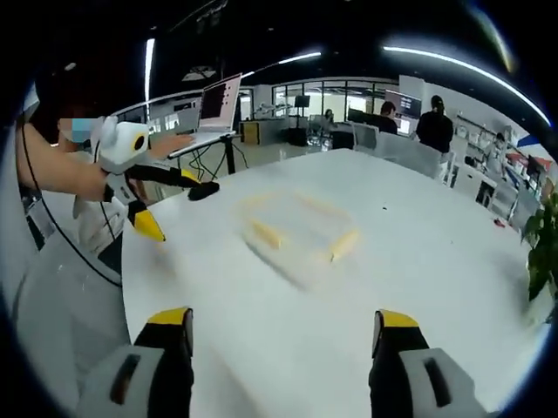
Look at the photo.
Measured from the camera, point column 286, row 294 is 23.5 centimeters away.
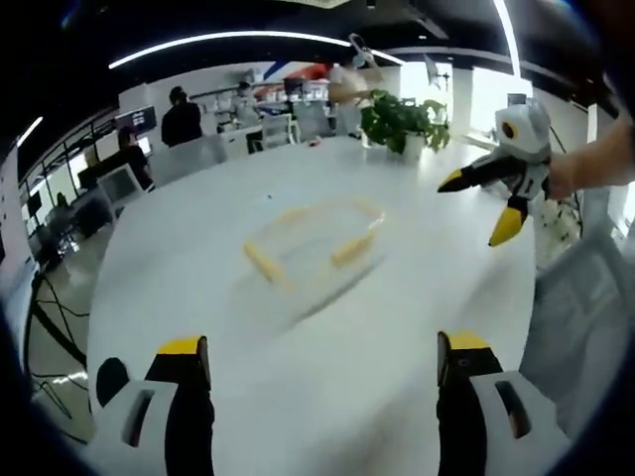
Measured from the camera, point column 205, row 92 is 300.1 centimeters away.
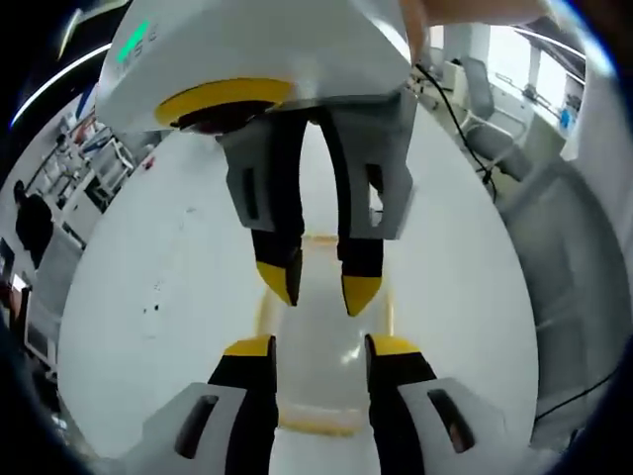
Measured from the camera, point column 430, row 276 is 24.0 centimeters away.
